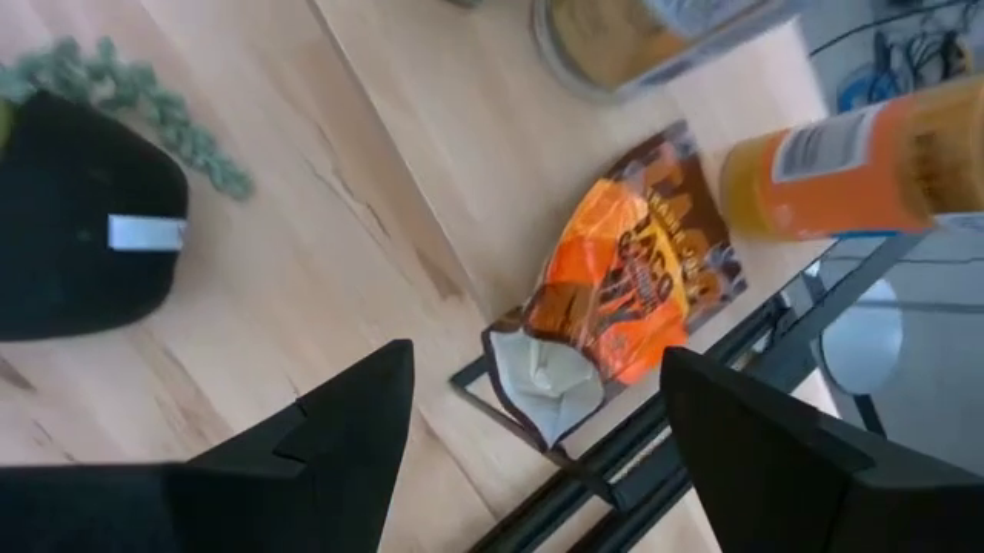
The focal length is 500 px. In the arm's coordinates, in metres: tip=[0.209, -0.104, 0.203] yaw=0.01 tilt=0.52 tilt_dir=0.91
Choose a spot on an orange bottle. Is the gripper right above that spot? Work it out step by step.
Orange bottle: pixel (861, 169)
Spot straight below the gripper: (395, 322)
Gap right in the image ≈ 0.120 m
Gap up in the image ≈ 0.057 m
Image right, in the arm's axes = (cos(yaw), sin(yaw)) = (cos(0.01), sin(0.01)) = (1.000, 0.010)
Image up, in the arm's axes = (-sin(yaw), cos(yaw)) = (-0.010, 1.000)
Move = gap right × image right + gap up × image up = 0.120 × (1.000, 0.010) + 0.057 × (-0.010, 1.000) = (0.119, 0.058) m
Goal = tip + move = (0.209, -0.104) + (0.119, 0.058) = (0.328, -0.046) m
Length of the move = √(0.119² + 0.058²) = 0.132 m
Lined up (within 0.02 m)? 0.132 ≥ 0.02, so no
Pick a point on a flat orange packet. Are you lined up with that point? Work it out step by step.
Flat orange packet: pixel (631, 300)
Spot straight below the gripper: (395, 322)
Gap right in the image ≈ 0.066 m
Gap up in the image ≈ 0.014 m
Image right, in the arm's axes = (cos(yaw), sin(yaw)) = (cos(0.01), sin(0.01)) = (1.000, 0.010)
Image up, in the arm's axes = (-sin(yaw), cos(yaw)) = (-0.010, 1.000)
Move = gap right × image right + gap up × image up = 0.066 × (1.000, 0.010) + 0.014 × (-0.010, 1.000) = (0.066, 0.015) m
Goal = tip + move = (0.209, -0.104) + (0.066, 0.015) = (0.275, -0.089) m
Length of the move = √(0.066² + 0.015²) = 0.068 m
Lined up (within 0.02 m)? 0.068 ≥ 0.02, so no
